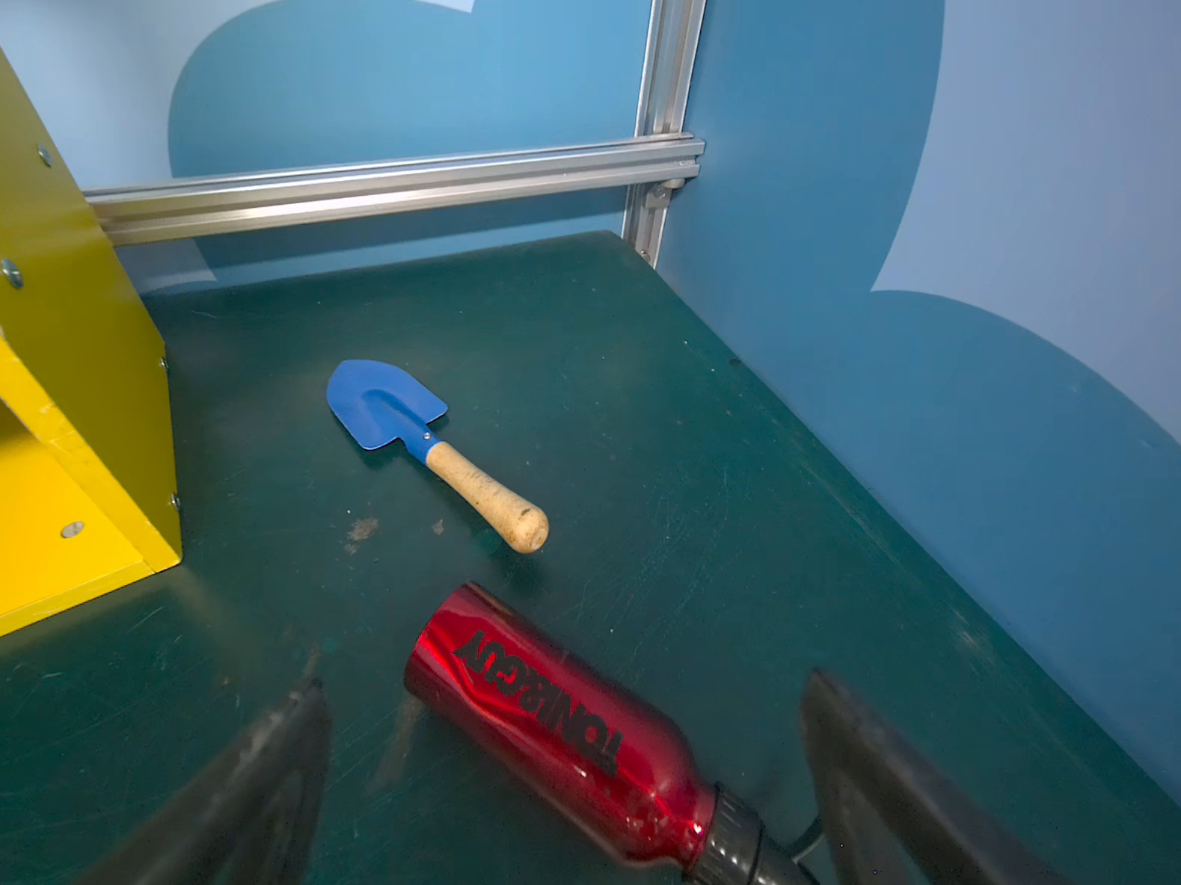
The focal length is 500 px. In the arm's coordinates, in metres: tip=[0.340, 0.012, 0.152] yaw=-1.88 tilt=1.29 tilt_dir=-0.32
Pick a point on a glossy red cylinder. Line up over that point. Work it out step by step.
Glossy red cylinder: pixel (577, 736)
Going straight down, the gripper lands at: (535, 848)
Gap right in the picture ≈ 0.014 m
Gap up in the picture ≈ 0.023 m
Picture right, in the arm's axes = (cos(yaw), sin(yaw)) = (cos(-1.88), sin(-1.88)) = (-0.304, -0.953)
Picture up, in the arm's axes = (-sin(yaw), cos(yaw)) = (0.953, -0.304)
Move = gap right · picture right + gap up · picture up = 0.014 · (-0.304, -0.953) + 0.023 · (0.953, -0.304) = (0.018, -0.020) m
Target = tip + move = (0.340, 0.012) + (0.018, -0.020) = (0.358, -0.008) m
Distance to move = √(0.018² + (-0.020)²) = 0.027 m
Lined up before the move (within 0.02 m)? 0.027 ≥ 0.02, so no
